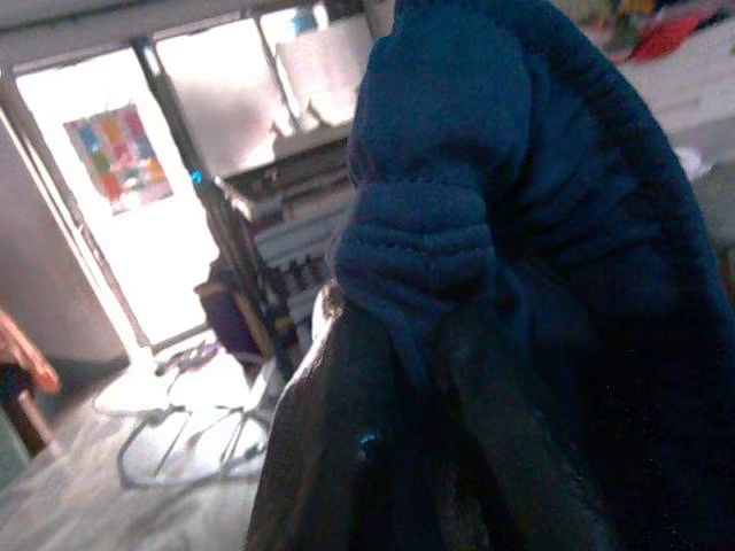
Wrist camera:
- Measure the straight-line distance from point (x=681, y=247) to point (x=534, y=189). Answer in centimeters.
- 2.9 centimeters
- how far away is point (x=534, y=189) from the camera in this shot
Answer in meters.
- 0.095 meters
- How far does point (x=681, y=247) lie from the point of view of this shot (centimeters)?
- 8.6 centimeters
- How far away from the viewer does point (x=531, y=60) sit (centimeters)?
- 8.6 centimeters
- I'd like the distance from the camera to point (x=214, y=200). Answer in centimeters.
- 128.2 centimeters
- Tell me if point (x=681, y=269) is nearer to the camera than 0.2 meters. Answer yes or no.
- yes
